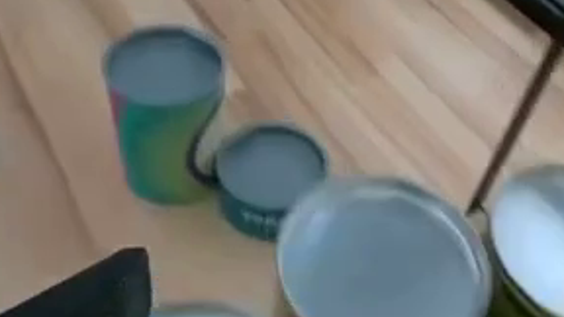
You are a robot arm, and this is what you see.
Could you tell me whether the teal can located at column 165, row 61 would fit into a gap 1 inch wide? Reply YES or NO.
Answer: NO
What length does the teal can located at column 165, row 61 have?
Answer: 4.1 inches
